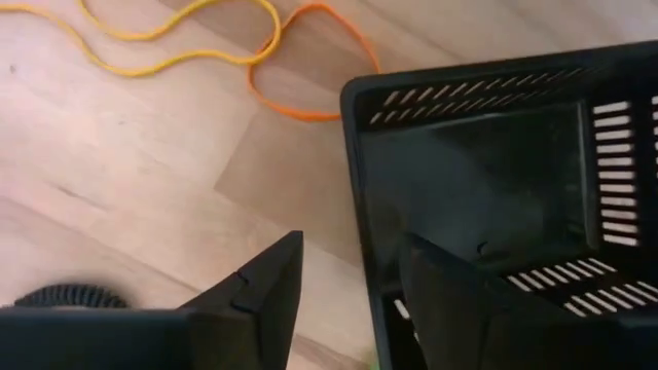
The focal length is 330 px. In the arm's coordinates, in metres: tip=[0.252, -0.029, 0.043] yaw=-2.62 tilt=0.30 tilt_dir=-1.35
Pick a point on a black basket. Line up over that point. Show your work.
Black basket: at (504, 168)
Going straight down, the gripper lands at: (337, 215)
Error right in the image: about 0.090 m
Error up in the image: about 0.024 m
Image right, in the arm's axes = (cos(yaw), sin(yaw)) = (cos(-2.62), sin(-2.62)) = (-0.867, -0.498)
Image up, in the arm's axes = (-sin(yaw), cos(yaw)) = (0.498, -0.867)
Move = error right * image right + error up * image up = 0.090 * (-0.867, -0.498) + 0.024 * (0.498, -0.867) = (-0.066, -0.066) m
Target = tip + move = (0.252, -0.029) + (-0.066, -0.066) = (0.186, -0.095) m
Distance to move = sqrt((-0.066)^2 + (-0.066)^2) = 0.093 m
Lined up to begin with (within 0.02 m)? 0.093 >= 0.02, so no
